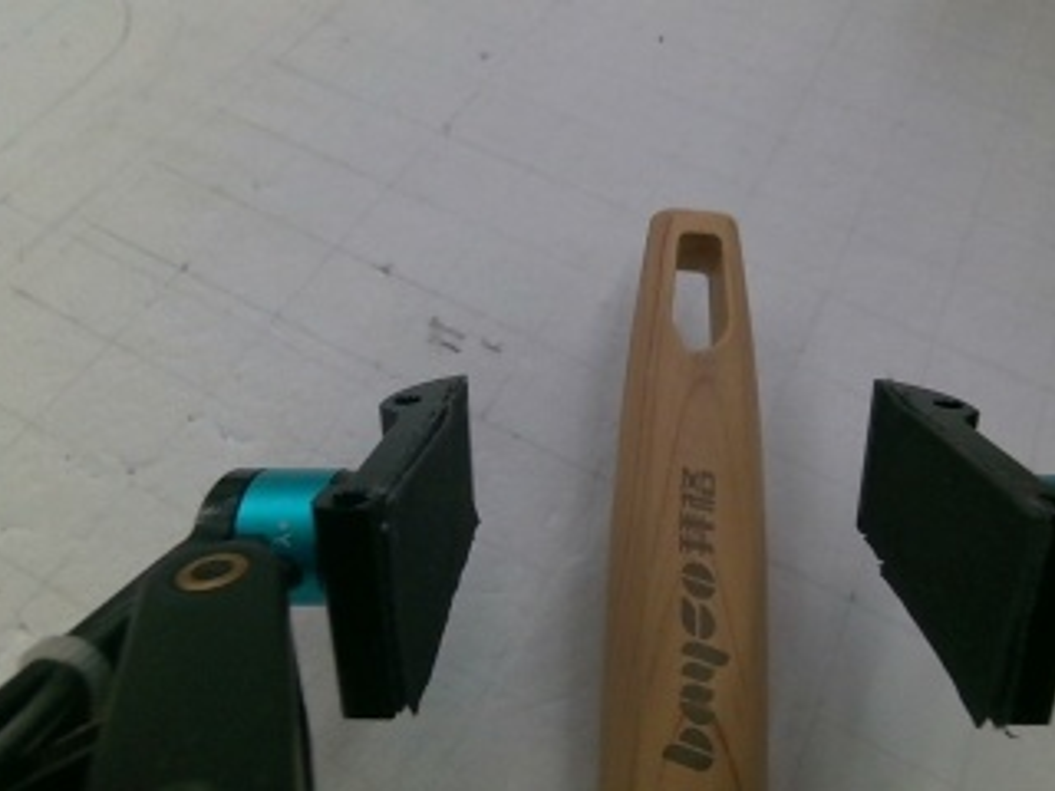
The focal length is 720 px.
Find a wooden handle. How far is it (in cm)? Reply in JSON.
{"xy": [684, 624], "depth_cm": 9.6}
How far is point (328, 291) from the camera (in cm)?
14.4
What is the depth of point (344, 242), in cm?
15.0
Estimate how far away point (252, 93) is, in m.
0.169
